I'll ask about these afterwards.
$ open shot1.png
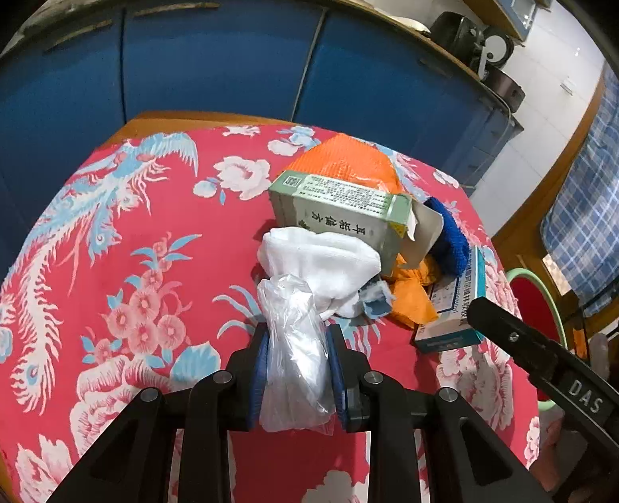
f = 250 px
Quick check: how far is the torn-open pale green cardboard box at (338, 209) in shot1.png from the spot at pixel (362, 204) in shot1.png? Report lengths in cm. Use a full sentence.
The distance from the torn-open pale green cardboard box at (338, 209) in shot1.png to the spot at pixel (362, 204) in shot1.png is 1.4 cm.

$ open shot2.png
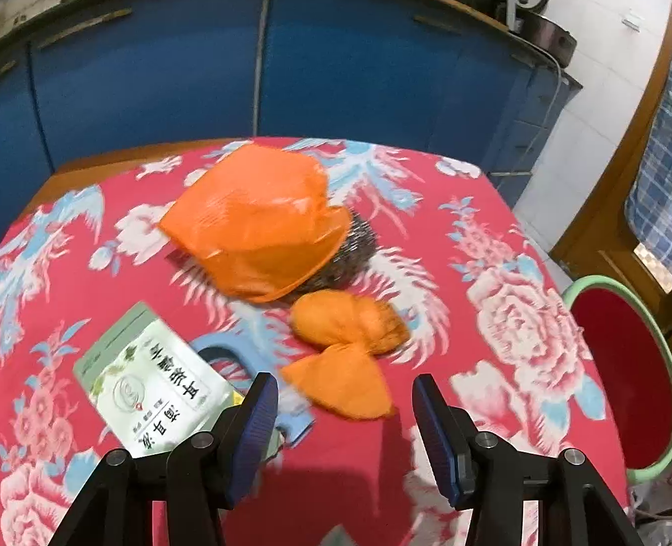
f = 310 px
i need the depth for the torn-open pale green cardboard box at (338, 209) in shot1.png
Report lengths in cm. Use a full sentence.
The camera is separated from the torn-open pale green cardboard box at (338, 209) in shot1.png by 13.3 cm.

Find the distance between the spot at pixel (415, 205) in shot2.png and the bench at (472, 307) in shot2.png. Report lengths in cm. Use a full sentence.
The distance separating the spot at pixel (415, 205) in shot2.png and the bench at (472, 307) in shot2.png is roughly 11.4 cm.

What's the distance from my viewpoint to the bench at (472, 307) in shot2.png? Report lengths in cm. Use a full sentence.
Relative to the camera, the bench at (472, 307) in shot2.png sits at a depth of 19.9 cm.

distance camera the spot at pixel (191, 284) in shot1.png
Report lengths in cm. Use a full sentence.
The distance from the camera to the spot at pixel (191, 284) in shot1.png comes out to 15.1 cm.

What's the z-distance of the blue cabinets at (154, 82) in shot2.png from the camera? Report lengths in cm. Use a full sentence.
The estimated depth of the blue cabinets at (154, 82) in shot2.png from the camera is 35.4 cm.

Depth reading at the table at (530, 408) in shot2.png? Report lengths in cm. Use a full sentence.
Looking through the camera, the table at (530, 408) in shot2.png is about 15.0 cm away.

